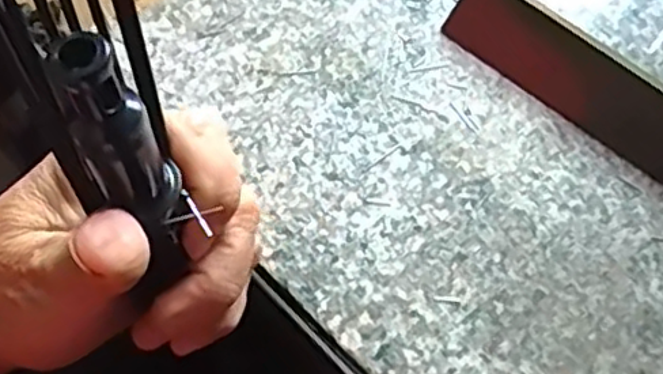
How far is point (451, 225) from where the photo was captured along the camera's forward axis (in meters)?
0.351

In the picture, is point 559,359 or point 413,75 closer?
point 559,359

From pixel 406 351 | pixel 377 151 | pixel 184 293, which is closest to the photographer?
pixel 184 293

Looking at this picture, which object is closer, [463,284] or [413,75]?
[463,284]

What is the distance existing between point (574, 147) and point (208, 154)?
0.698ft

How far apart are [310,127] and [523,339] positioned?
0.443ft

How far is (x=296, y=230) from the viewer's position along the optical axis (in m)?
0.345

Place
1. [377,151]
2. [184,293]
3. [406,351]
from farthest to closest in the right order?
[377,151] > [406,351] > [184,293]

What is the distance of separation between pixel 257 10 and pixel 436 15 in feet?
0.303

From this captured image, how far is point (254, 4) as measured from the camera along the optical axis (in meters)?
0.398

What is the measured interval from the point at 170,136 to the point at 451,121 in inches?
7.23

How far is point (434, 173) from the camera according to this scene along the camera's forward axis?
0.361 m

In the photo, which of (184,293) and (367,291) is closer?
(184,293)

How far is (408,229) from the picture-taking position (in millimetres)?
348

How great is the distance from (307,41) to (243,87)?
0.041 m

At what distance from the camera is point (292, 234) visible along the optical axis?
1.130 feet

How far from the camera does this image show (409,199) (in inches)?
13.96

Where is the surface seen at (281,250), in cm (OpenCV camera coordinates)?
(-2.1, 2.8, 34.2)

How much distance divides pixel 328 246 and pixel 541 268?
3.74 inches

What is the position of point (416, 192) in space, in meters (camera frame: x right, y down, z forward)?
(0.039, 0.002, 0.356)

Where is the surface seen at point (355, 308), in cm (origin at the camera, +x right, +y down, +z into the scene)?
(1.0, 5.1, 33.2)

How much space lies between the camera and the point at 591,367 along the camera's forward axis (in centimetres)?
32.6

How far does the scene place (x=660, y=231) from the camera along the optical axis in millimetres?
355
